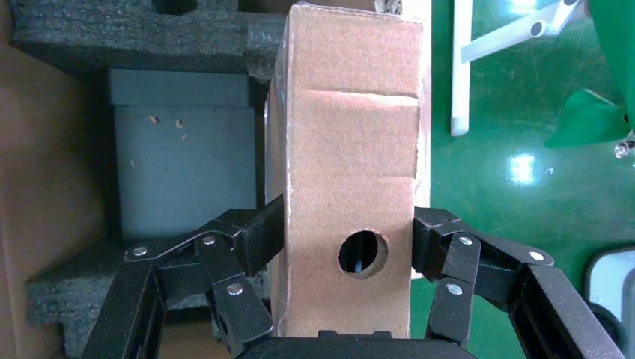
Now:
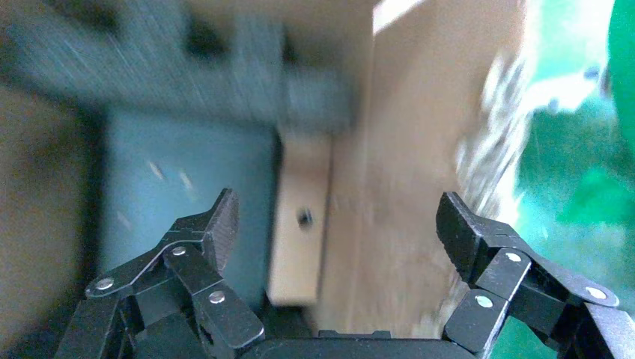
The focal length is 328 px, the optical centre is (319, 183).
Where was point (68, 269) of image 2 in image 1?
[96, 206]
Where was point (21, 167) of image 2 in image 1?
[45, 118]
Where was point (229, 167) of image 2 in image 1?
[215, 113]
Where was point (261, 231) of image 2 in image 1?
[250, 166]
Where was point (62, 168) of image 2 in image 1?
[78, 123]
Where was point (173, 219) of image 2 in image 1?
[174, 161]
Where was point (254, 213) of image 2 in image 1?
[242, 151]
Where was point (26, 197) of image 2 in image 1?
[53, 143]
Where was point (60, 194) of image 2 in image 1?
[79, 144]
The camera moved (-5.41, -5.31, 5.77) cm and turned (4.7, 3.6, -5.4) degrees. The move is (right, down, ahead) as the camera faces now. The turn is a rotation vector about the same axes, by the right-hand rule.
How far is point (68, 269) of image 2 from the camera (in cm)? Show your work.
In image 1: (96, 206)
Lens distortion: small
Without the rotation = (96, 206) rotated by (-4.7, -3.6, 5.4) degrees = (60, 212)
Shift in y = 212 - 269 = -57 px
Pixels from centre = 212 - 183 = 29 px
Depth = (focal length × move down - pixels from centre × move ahead) / shift = (328 × (-5.31) - 29 × 5.77) / (-57) = (-1741.68 - 167.33) / (-57) = -1909.01 / (-57) = 33.5 cm
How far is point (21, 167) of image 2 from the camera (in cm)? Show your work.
In image 1: (45, 118)
Lens distortion: small
Without the rotation = (45, 118) rotated by (-4.7, -3.6, 5.4) degrees = (20, 115)
Shift in y = 115 - 167 = -52 px
Pixels from centre = 115 - 183 = -68 px
Depth = (focal length × move down - pixels from centre × move ahead) / shift = (328 × (-5.31) - (-68) × 5.77) / (-52) = (-1741.68 - (-392.36)) / (-52) = -1349.32 / (-52) = 25.9 cm
